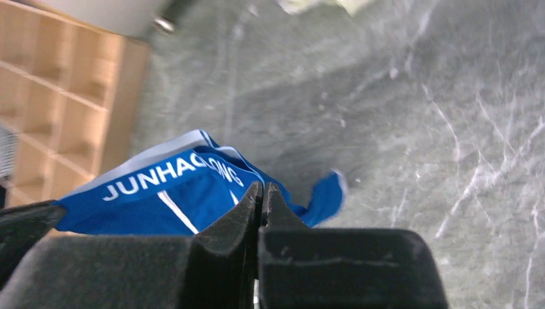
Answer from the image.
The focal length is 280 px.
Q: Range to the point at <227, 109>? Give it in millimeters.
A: 383 millimeters
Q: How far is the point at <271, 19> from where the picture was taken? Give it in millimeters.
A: 352 millimeters
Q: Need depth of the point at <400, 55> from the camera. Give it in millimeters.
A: 295 millimeters
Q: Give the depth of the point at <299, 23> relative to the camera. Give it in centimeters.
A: 33.7 centimeters
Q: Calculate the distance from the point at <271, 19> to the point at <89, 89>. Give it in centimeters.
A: 34.7 centimeters
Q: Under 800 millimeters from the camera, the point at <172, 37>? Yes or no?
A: Yes
